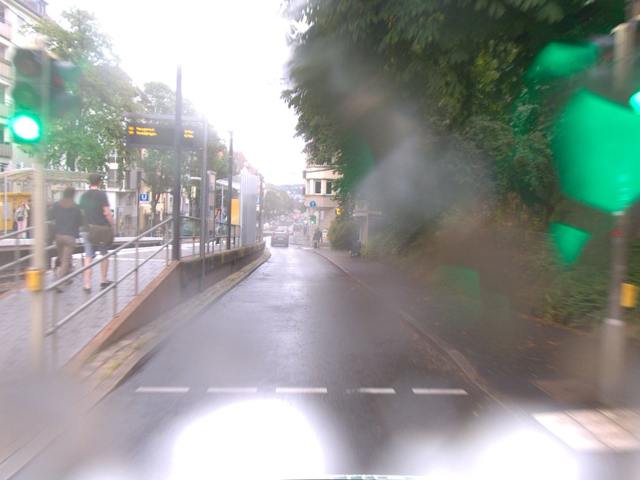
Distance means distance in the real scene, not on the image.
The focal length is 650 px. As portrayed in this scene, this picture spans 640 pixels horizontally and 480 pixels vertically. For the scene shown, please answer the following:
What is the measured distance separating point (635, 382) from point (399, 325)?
4938mm

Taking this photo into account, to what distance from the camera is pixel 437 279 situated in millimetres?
19355

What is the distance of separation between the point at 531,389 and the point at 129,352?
15.0 feet

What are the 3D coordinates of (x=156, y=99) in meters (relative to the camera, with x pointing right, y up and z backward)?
(-18.89, 15.53, -75.01)

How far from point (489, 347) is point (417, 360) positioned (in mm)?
1066

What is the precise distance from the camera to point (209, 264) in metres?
16.1

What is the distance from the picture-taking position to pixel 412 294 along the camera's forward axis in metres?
15.9

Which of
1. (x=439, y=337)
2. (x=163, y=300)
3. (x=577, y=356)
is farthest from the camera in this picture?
(x=163, y=300)

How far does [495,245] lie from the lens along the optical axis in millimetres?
16928

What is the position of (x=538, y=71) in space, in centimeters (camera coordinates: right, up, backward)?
(343, 253, -1008)

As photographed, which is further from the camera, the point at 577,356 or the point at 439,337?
the point at 439,337

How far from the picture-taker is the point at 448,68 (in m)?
9.32

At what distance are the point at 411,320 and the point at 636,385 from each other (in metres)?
4.93

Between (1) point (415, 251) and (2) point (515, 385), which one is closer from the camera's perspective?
(2) point (515, 385)

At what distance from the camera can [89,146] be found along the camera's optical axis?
1899 inches

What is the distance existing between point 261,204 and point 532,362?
35.7 m

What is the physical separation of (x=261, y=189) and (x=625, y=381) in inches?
1467

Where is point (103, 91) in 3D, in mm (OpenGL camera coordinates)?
(-15719, 10327, -47145)

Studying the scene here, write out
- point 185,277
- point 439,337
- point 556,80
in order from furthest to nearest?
point 185,277
point 556,80
point 439,337

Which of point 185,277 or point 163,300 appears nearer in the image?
point 163,300

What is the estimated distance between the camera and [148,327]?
976 cm

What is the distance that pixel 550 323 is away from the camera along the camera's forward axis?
10.3 meters

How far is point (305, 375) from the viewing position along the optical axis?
7.07 meters
